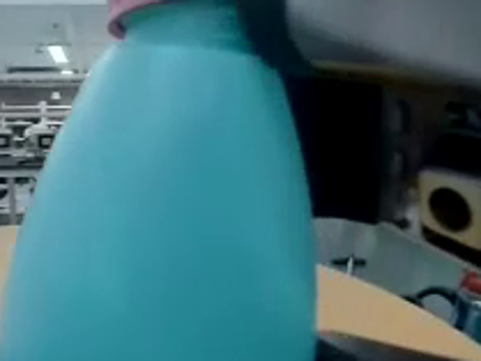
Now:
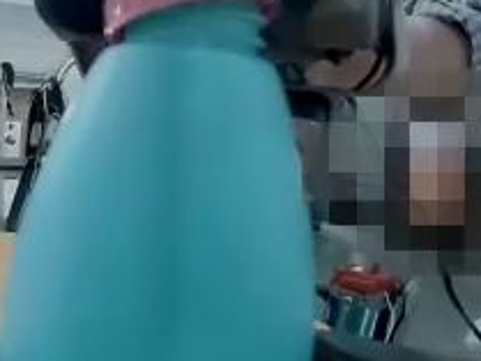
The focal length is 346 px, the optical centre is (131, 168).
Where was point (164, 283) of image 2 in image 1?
moved
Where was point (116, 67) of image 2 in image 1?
moved
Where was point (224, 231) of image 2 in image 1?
moved
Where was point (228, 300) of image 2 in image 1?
moved
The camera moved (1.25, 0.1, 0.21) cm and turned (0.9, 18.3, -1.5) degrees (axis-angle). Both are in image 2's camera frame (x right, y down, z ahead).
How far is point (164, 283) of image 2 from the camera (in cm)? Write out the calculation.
Same point in image 1: it moved, so can't triangulate
Depth by eye ≈ 5.8 cm
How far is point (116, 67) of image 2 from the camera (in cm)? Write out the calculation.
Same point in image 1: it moved, so can't triangulate
Depth by eye ≈ 7.0 cm
